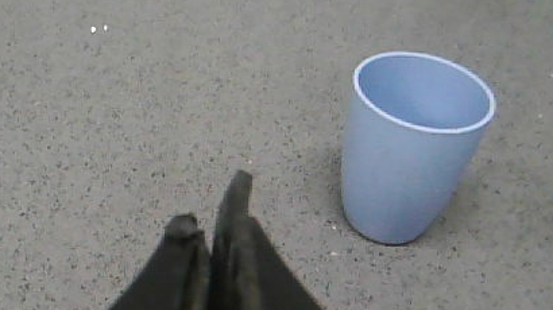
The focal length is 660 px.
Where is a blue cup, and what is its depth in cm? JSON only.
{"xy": [410, 147], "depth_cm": 35.6}
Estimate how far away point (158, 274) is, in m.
0.099
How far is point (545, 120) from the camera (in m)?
0.543
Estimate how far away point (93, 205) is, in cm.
43.2
